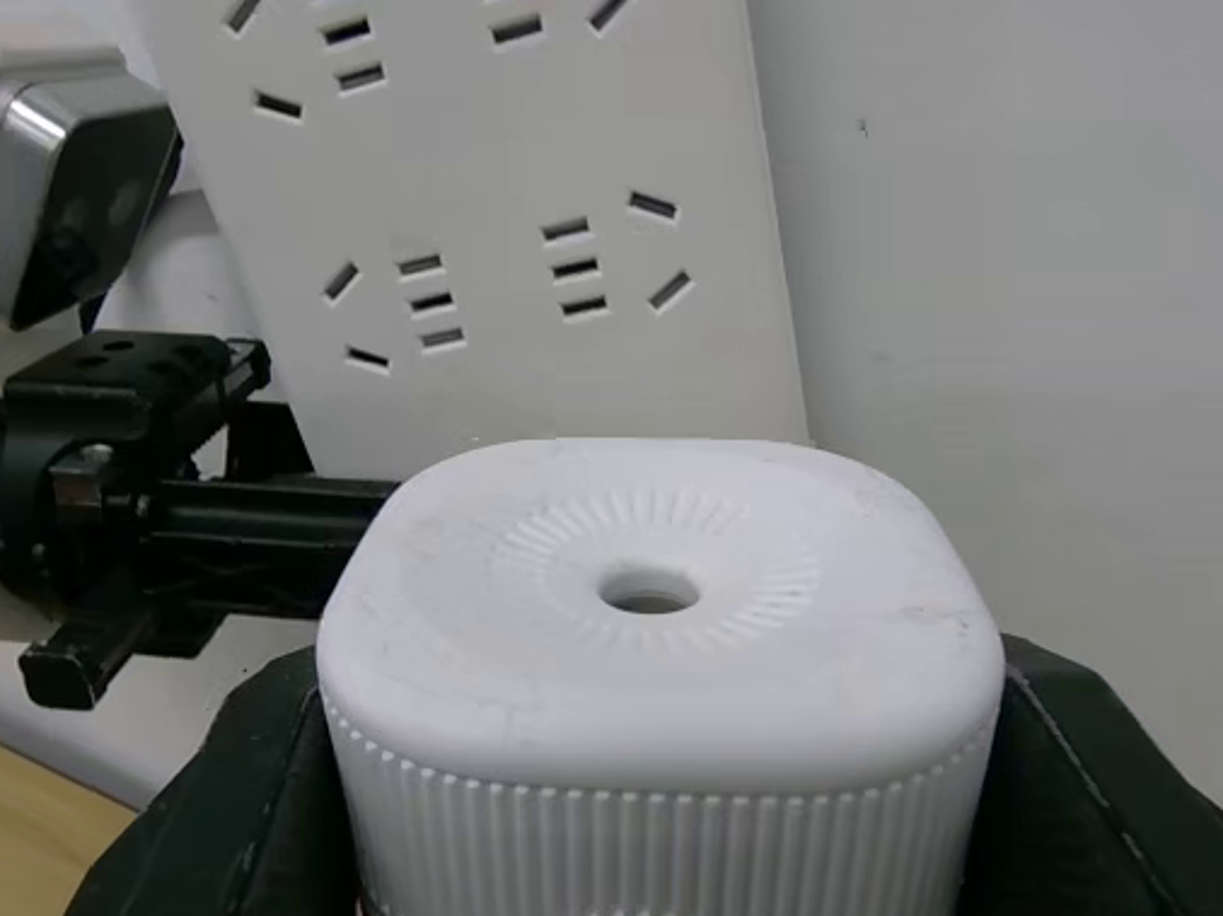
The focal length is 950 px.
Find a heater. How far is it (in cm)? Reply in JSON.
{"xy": [653, 704], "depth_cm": 6.7}
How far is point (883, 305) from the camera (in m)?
0.176
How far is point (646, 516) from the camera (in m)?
0.097
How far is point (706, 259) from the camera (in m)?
0.162
